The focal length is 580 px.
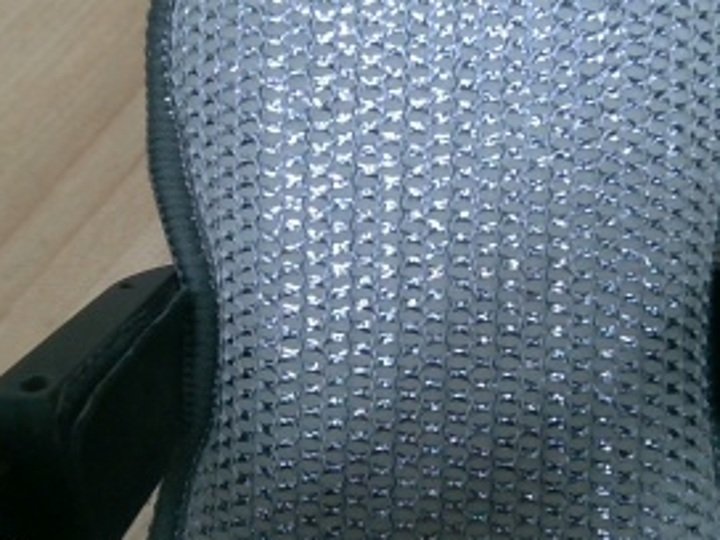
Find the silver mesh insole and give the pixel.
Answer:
(459, 258)

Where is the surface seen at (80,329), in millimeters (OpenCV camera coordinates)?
(-34, 7, 71)

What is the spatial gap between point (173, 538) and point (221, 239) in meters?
0.044

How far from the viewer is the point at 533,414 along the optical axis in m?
0.079

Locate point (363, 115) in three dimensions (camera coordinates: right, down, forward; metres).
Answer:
(0.001, -0.021, 0.078)

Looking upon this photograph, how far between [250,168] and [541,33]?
0.044m

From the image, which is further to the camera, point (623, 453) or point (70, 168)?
point (70, 168)

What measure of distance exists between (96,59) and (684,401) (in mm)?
132

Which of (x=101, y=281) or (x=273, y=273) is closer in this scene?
(x=273, y=273)

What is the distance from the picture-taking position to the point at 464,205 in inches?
3.07

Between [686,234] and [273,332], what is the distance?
59 mm

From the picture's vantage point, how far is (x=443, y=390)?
79 millimetres

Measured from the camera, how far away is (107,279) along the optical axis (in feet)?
0.412

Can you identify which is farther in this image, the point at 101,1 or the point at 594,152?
the point at 101,1

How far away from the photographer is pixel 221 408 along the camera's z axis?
83 mm

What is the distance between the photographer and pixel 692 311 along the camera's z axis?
0.079 m

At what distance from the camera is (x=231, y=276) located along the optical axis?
82mm

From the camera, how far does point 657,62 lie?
76 mm
